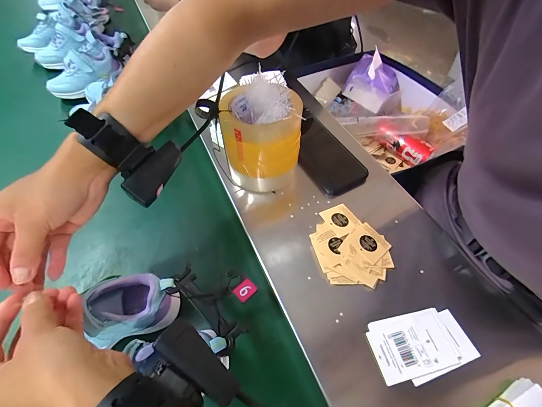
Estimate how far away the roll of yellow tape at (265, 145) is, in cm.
35.9
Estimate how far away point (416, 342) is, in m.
0.275
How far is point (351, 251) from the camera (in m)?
0.333
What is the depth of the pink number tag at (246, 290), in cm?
29.0
